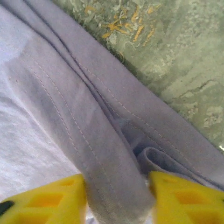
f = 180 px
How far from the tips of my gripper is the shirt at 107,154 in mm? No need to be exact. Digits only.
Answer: 18
